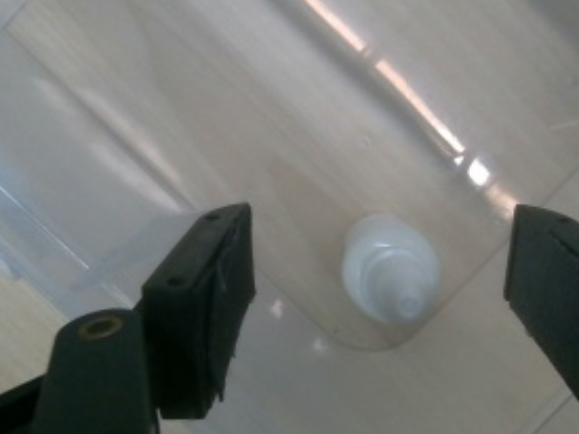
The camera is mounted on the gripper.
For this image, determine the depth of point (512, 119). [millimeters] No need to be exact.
Roughly 182 millimetres.
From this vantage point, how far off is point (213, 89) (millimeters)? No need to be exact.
Roughly 193 millimetres.
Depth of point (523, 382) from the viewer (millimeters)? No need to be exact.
Roughly 192 millimetres.
